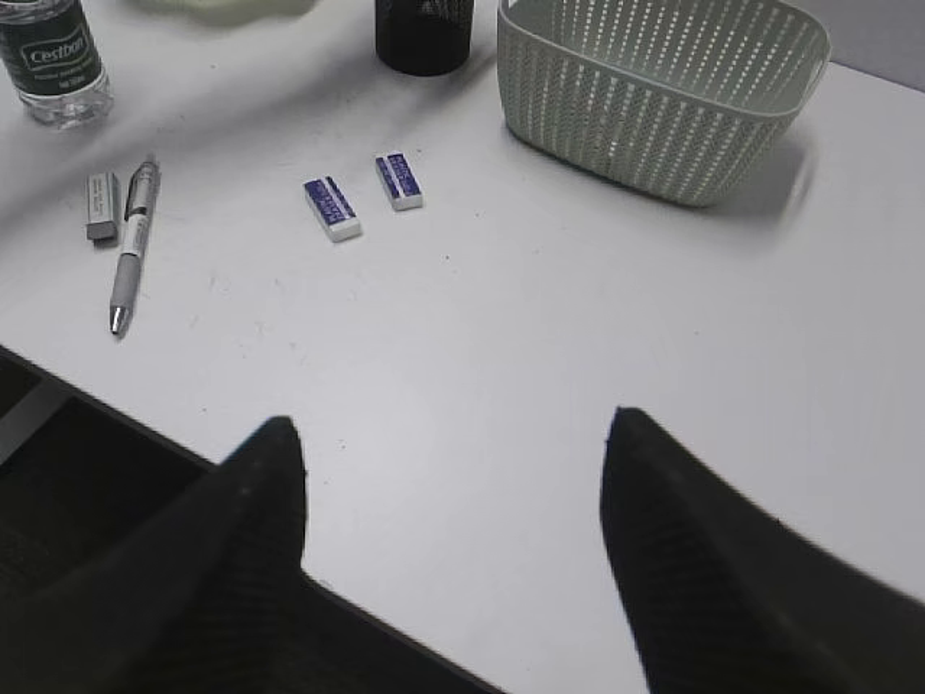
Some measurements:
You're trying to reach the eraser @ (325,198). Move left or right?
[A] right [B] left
[B]
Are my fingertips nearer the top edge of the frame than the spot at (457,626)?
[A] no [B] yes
[B]
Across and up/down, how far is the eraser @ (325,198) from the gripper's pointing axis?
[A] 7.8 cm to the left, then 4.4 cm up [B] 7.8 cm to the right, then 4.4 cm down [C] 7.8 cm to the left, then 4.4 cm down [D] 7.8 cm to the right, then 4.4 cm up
[C]
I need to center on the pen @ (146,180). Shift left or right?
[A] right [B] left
[B]
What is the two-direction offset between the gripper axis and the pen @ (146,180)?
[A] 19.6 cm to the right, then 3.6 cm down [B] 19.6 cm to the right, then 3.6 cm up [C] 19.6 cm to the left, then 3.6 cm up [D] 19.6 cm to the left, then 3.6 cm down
[D]
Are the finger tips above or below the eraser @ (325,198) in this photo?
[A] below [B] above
[A]
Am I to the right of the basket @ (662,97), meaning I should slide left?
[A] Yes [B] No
[B]
